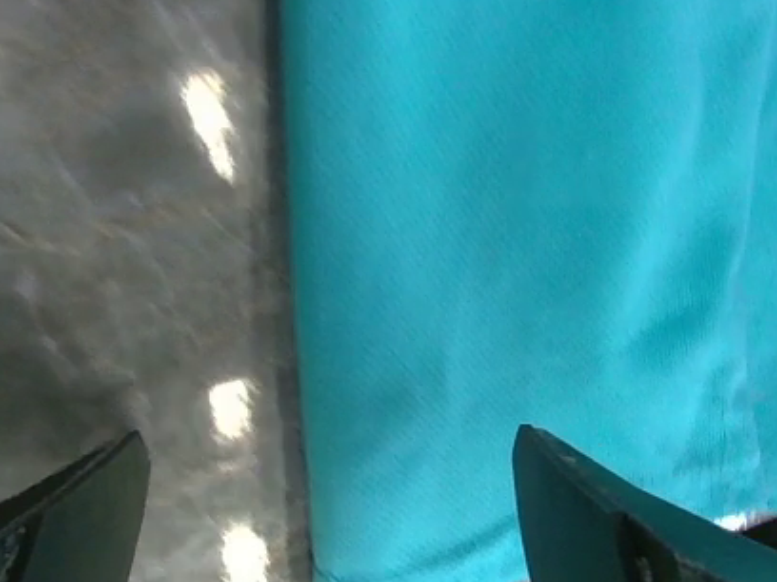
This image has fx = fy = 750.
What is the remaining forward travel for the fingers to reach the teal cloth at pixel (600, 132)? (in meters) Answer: Roughly 0.057 meters.
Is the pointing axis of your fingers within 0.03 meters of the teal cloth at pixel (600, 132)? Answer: No.
